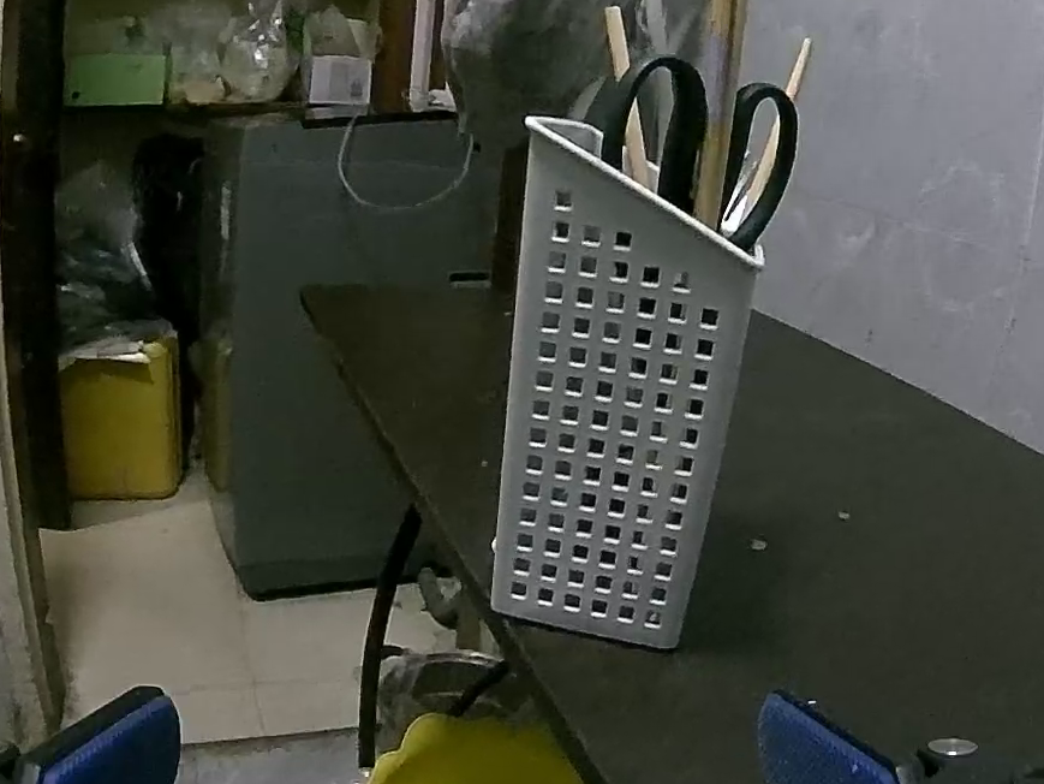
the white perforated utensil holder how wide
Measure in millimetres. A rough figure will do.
78

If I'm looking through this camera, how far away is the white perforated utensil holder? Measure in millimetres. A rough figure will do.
301

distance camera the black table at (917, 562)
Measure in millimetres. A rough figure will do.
426

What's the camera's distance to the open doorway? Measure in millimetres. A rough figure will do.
1374

